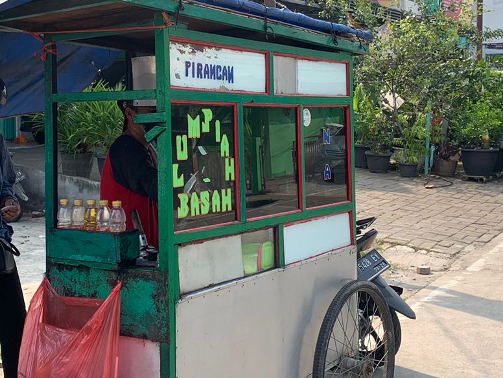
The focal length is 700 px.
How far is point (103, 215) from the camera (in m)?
3.06
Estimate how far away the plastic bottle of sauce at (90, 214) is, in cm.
311.1
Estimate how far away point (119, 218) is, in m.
3.07
